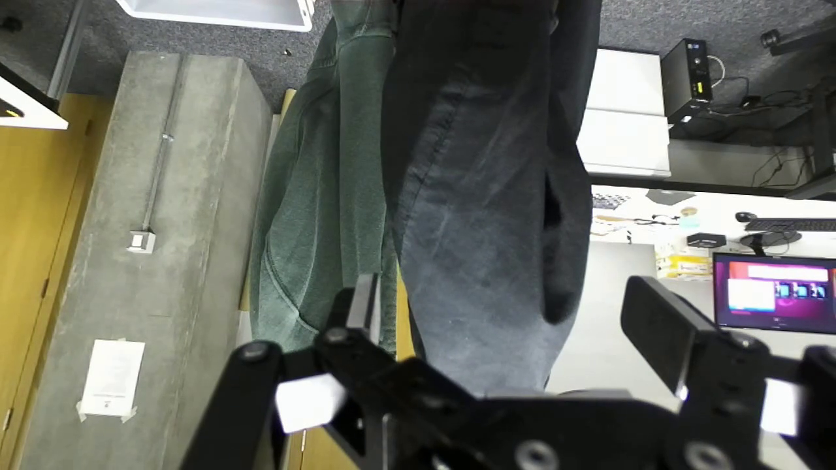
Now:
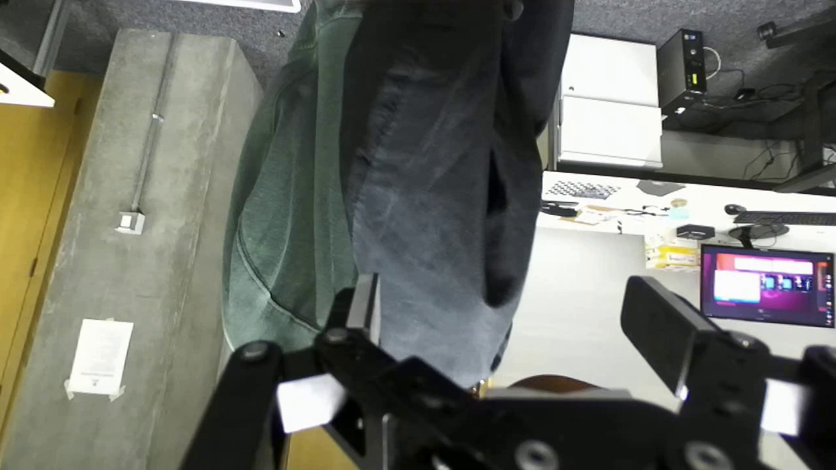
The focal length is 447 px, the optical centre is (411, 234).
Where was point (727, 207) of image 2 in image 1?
[738, 215]
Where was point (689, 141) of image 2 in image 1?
[696, 150]
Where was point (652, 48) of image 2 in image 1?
[655, 58]
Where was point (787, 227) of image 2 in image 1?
[800, 234]
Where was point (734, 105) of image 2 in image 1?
[739, 112]
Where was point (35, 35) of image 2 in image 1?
[49, 59]
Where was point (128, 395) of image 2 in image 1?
[140, 417]
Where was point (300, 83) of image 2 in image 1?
[321, 101]
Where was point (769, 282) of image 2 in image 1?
[783, 290]
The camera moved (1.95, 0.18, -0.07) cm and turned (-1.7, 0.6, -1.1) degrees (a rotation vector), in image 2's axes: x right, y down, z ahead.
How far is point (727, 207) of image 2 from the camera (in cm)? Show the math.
In image 1: (738, 215)
Lens distortion: small
Corrected for the turn = (738, 215) rotated by (1.7, -0.6, 1.1) degrees = (732, 208)
Shift in x = 732 - 727 = 5 px, too small to triangulate
Depth ~ 198.9 cm
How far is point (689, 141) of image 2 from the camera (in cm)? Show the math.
In image 1: (696, 150)
Lens distortion: small
Corrected for the turn = (696, 150) rotated by (1.7, -0.6, 1.1) degrees = (693, 142)
Shift in x = 693 - 689 = 4 px, too small to triangulate
Depth ~ 269.2 cm
